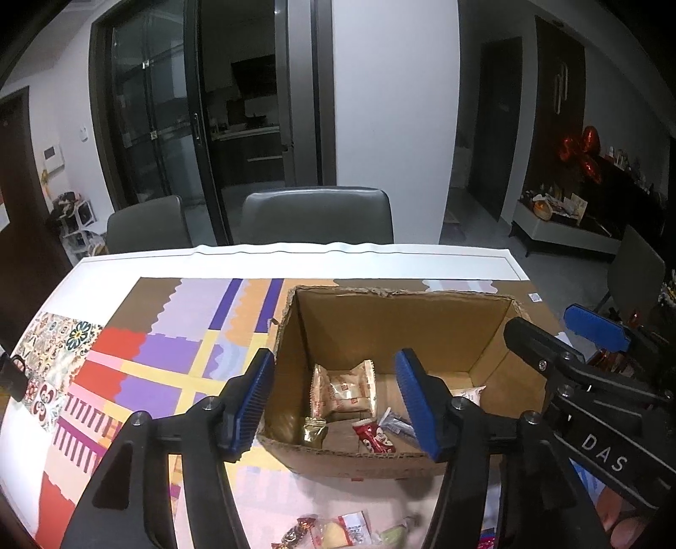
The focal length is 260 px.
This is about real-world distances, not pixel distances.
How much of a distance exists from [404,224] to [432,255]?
0.876 metres

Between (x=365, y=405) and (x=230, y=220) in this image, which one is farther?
(x=230, y=220)

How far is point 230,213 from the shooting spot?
2429 millimetres

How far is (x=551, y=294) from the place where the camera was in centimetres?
146.8

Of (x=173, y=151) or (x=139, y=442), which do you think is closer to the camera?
(x=139, y=442)

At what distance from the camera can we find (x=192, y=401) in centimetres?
29.6

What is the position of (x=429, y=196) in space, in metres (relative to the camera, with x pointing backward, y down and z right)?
(-1.254, -0.479, 0.504)

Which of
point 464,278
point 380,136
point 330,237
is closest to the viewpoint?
point 464,278

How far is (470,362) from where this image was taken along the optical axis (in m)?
0.299

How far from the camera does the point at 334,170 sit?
3.922 ft

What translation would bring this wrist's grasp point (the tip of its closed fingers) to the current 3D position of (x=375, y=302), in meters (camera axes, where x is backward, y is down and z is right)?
(-0.112, -0.021, 0.038)

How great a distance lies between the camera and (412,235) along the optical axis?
1.416m

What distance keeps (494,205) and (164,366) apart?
3.091 m

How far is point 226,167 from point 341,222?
3.086 m

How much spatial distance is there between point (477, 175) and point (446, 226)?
1.728m

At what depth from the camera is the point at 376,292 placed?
238 millimetres

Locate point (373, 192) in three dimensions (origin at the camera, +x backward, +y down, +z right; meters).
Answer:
(-0.587, -0.226, 0.092)

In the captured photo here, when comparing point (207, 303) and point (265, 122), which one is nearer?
point (207, 303)

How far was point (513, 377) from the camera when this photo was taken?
21.2 cm

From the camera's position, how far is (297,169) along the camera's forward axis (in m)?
1.399

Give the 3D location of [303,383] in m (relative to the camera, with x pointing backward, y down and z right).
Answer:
(-0.275, 0.107, -0.034)

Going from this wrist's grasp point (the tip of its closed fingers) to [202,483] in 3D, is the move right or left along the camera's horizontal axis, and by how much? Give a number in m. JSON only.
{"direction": "left", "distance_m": 0.033}

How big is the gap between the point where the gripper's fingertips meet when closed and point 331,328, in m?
0.142

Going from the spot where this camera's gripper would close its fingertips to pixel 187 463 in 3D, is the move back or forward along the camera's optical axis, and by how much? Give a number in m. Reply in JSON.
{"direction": "back", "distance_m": 0.081}

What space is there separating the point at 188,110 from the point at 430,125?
1272mm

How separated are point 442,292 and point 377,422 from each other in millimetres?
168

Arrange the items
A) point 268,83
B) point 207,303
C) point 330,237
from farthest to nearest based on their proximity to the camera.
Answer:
point 268,83
point 330,237
point 207,303
